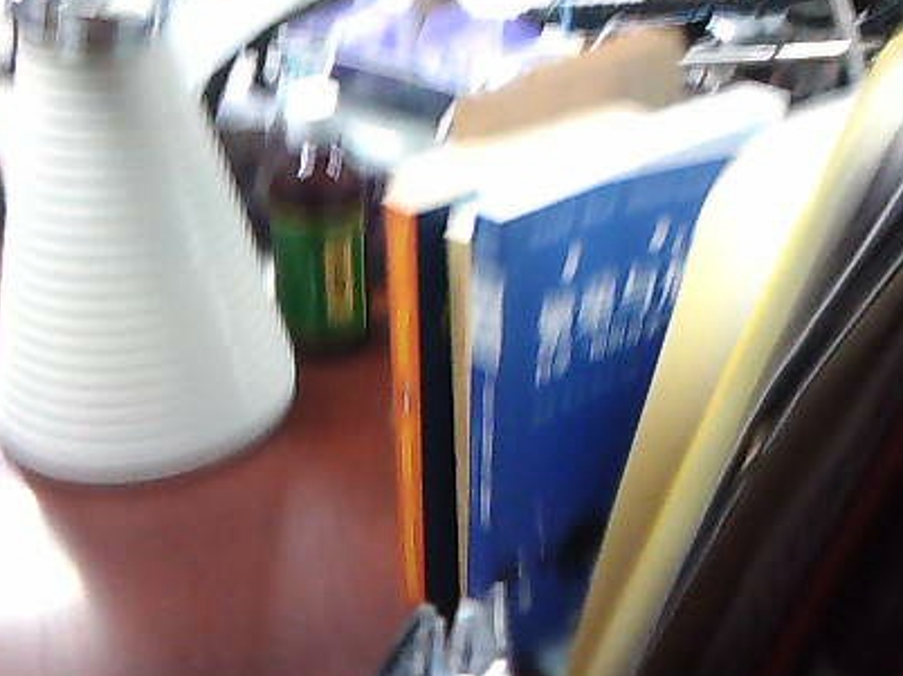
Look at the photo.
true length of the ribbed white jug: 24 cm
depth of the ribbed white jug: 54 cm
